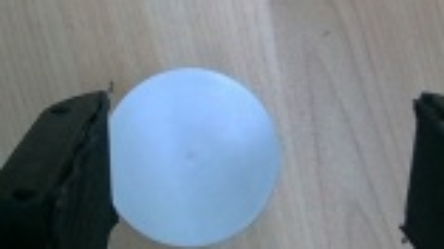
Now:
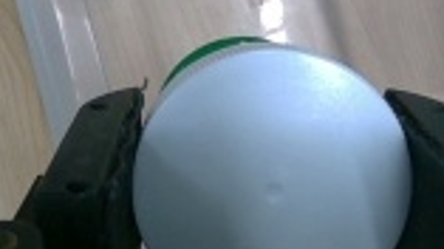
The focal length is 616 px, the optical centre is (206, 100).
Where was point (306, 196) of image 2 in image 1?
out of view
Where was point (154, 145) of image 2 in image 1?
moved
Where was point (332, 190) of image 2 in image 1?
out of view
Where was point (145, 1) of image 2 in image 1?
out of view
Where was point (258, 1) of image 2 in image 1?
out of view
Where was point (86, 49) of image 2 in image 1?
out of view
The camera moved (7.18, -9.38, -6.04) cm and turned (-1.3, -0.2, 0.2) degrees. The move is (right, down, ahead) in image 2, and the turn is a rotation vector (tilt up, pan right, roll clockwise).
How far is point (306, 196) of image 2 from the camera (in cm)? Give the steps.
Match in image 1: out of view, so can't triangulate
Estimated depth ≈ 8.8 cm
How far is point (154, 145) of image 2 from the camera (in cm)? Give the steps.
Match in image 1: it moved, so can't triangulate
Estimated depth ≈ 8.8 cm
